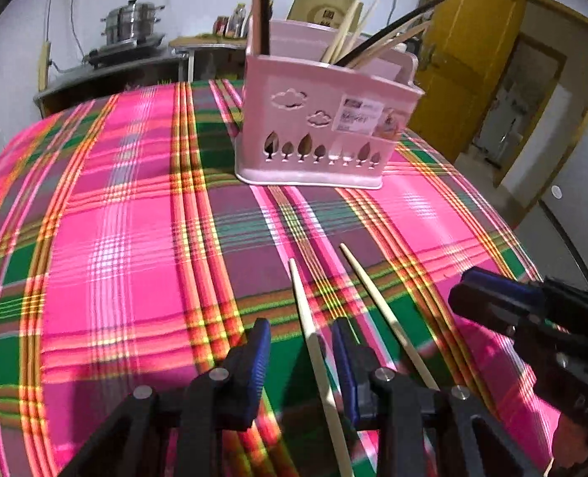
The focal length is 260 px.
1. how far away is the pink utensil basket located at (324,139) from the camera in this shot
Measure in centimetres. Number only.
20.0
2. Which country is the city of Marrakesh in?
Marrakesh is in Morocco.
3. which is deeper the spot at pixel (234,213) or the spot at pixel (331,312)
spot at pixel (234,213)
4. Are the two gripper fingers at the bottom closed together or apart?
Apart
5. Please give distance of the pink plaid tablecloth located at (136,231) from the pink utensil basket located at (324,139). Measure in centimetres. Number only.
16.2
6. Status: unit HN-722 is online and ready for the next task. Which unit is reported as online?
HN-722
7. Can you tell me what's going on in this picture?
A black robotic gripper is held over a table with a bright plaid cloth, where two thin sticks lie in front of a pink basket holding more utensils.
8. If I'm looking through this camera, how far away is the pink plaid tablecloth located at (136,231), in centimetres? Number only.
16.0
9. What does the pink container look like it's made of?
Plastic
